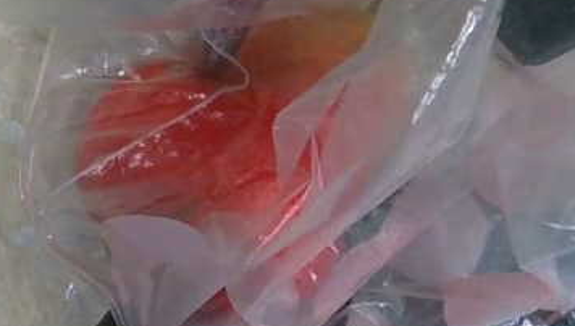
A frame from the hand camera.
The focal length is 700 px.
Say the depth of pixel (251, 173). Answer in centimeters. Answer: 13.0
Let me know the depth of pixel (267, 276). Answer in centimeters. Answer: 13.0
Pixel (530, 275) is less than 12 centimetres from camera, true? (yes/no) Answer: no
